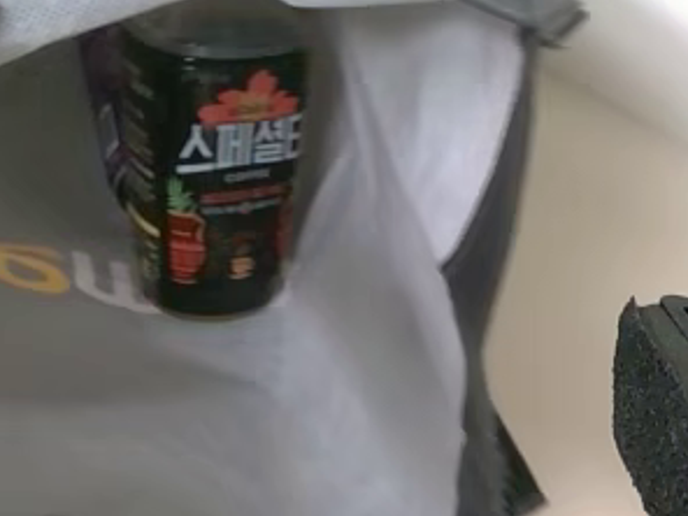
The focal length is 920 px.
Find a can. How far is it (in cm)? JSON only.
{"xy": [215, 70], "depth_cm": 32.5}
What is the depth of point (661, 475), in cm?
10.2
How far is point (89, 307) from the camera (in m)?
0.40
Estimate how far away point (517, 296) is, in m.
0.41
